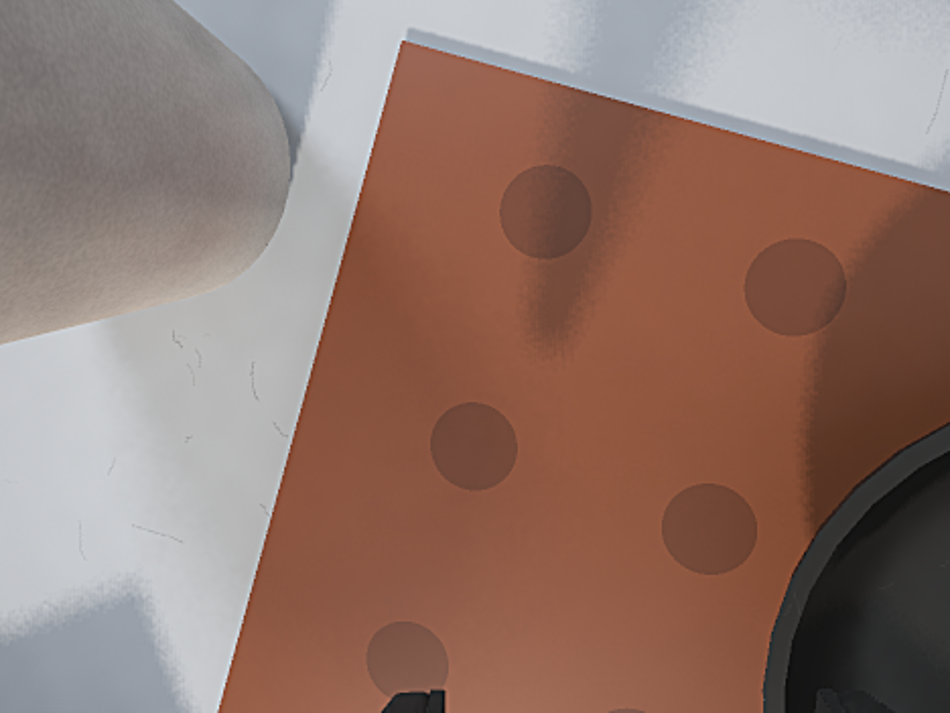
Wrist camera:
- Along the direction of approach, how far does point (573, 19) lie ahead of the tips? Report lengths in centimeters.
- 5.6 centimeters.
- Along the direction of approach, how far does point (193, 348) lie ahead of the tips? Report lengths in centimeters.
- 6.0 centimeters.
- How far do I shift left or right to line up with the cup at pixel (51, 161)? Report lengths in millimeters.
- Left 66 millimeters.
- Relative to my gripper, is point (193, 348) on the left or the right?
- Left.
